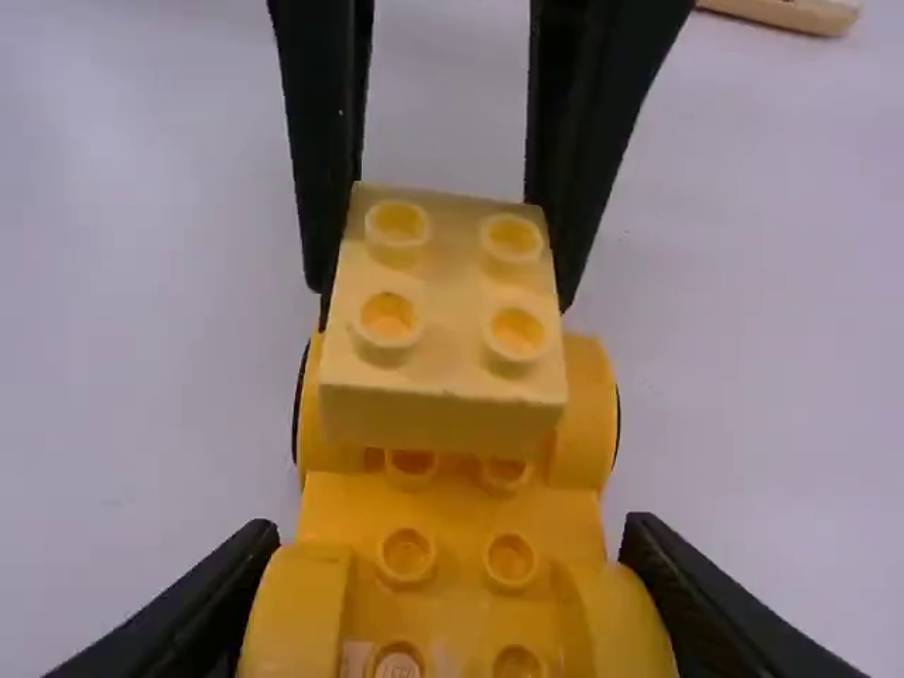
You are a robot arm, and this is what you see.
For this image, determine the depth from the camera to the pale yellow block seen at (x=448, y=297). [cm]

7.7 centimeters.

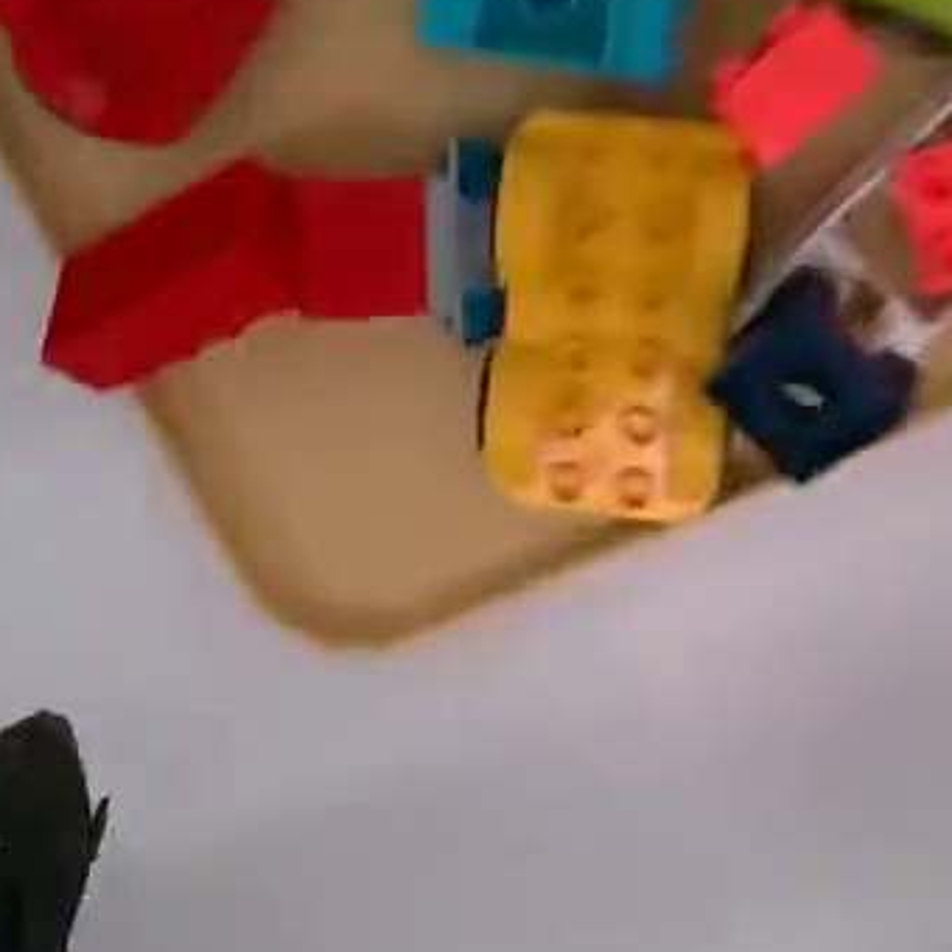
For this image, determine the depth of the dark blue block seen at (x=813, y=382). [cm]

23.5 centimeters.

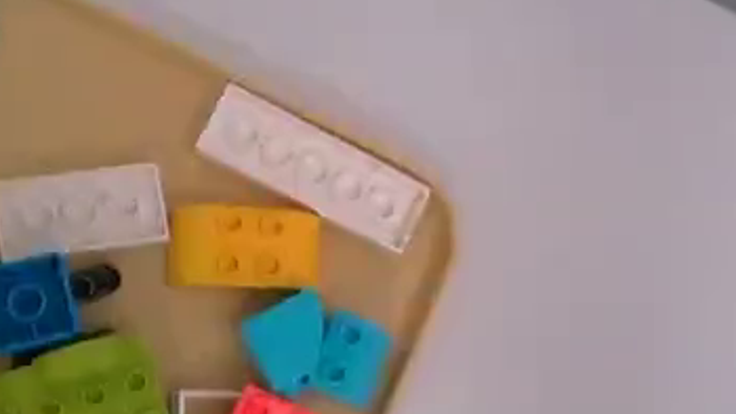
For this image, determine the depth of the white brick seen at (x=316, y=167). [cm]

34.1 centimeters.

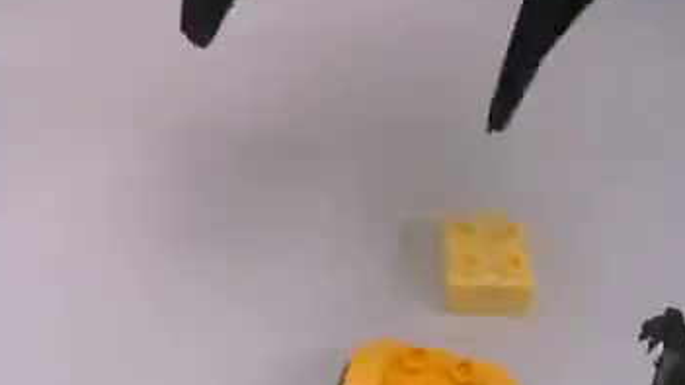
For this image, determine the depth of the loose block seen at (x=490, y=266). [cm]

29.5 centimeters.

